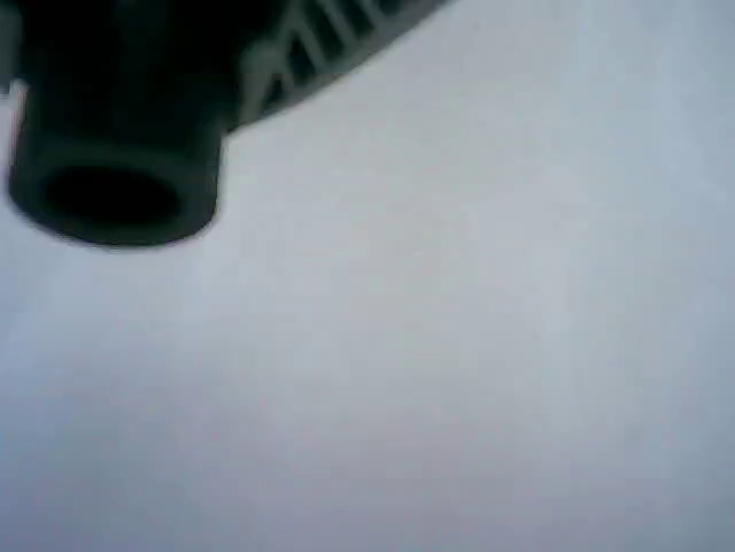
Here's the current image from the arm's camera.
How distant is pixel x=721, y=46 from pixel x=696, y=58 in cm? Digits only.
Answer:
0.7
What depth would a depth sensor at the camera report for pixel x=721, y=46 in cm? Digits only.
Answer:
14.8
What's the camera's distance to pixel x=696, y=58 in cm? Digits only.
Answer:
15.0
